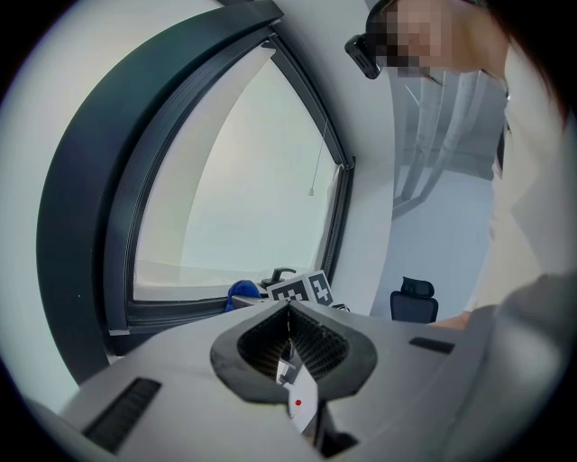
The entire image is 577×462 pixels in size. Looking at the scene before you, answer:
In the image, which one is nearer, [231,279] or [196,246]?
[196,246]

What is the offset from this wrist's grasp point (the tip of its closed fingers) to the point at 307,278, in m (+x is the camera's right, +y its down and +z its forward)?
(0.021, 0.013, 0.080)

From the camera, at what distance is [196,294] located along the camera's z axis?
0.766ft

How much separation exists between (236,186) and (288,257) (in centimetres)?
34.3

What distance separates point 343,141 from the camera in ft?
2.024

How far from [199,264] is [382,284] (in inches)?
68.30

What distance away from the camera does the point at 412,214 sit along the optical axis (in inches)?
50.63

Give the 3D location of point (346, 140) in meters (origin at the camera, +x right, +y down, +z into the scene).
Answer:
(0.360, -0.562, 0.702)

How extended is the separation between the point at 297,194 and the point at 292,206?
58 millimetres

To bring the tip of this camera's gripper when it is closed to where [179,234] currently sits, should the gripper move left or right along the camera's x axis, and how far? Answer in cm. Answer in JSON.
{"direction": "left", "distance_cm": 21.8}

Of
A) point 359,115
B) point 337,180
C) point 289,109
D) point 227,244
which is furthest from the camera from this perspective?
point 337,180

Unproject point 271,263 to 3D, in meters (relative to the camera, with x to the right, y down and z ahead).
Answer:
(-0.055, 0.107, 0.466)

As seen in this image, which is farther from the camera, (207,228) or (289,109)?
(289,109)

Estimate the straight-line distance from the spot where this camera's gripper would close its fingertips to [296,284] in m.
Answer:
0.080

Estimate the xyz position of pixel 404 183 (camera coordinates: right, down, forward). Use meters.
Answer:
(1.226, -0.512, 1.131)

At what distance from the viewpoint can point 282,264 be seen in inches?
20.44

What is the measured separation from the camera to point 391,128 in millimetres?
494

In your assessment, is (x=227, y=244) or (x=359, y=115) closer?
(x=227, y=244)

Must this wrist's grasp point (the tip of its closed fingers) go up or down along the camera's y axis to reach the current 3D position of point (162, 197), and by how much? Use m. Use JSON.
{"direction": "up", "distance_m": 0.116}

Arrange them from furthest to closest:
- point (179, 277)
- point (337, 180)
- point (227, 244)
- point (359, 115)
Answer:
point (337, 180)
point (359, 115)
point (227, 244)
point (179, 277)

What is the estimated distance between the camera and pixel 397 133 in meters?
0.520

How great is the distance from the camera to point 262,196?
384mm

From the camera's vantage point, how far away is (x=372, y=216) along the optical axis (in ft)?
2.324

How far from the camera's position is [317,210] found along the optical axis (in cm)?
68.6

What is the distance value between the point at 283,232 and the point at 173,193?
0.353 meters

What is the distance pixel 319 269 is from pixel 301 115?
764 millimetres

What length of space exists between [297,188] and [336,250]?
45.3 centimetres
